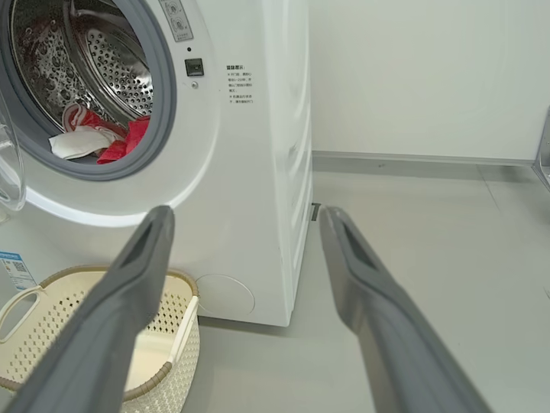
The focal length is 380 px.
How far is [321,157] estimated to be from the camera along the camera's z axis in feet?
3.93

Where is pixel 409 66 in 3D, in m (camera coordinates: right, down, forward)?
(0.310, -0.330, 0.916)

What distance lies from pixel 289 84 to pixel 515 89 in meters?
0.63

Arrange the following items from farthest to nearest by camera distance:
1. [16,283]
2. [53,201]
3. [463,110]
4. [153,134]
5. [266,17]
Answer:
[463,110]
[16,283]
[53,201]
[153,134]
[266,17]

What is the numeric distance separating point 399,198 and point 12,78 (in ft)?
2.93

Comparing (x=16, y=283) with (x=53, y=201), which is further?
(x=16, y=283)

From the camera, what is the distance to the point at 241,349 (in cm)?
63.7

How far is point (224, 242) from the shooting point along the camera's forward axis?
0.56m

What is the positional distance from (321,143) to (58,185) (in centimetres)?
69.9

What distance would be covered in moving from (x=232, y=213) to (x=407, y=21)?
0.64m

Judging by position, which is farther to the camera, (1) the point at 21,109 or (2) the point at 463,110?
(2) the point at 463,110

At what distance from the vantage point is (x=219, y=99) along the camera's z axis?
441 millimetres

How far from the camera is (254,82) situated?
428 millimetres

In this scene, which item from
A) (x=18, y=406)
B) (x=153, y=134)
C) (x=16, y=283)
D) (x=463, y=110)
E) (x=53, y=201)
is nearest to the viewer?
(x=18, y=406)

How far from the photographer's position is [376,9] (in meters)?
0.86

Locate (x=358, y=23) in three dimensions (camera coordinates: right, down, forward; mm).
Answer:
(187, -420, 882)

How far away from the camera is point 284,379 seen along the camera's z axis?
1.936 ft

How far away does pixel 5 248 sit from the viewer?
657 mm

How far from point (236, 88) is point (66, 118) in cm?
35.4

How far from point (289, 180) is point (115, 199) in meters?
0.27

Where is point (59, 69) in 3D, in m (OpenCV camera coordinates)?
(-0.391, -0.252, 0.640)

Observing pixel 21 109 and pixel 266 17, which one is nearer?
pixel 266 17

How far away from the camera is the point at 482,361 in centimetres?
61.2
